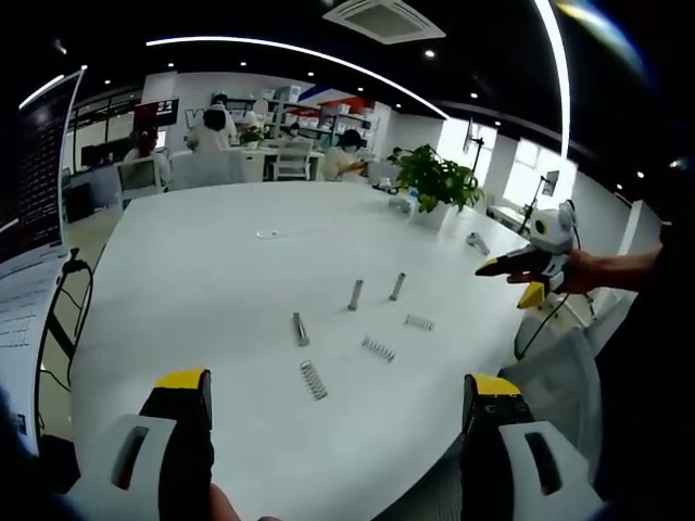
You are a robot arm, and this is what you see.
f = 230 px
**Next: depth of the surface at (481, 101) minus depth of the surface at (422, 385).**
115.2 inches

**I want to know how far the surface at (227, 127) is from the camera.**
75.1 inches

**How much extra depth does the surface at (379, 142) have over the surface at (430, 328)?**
224.9 inches

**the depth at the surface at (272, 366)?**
10.7 inches

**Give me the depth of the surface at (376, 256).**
23.2 inches

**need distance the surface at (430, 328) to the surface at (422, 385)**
5.1 inches

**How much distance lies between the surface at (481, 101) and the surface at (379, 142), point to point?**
135.7 inches

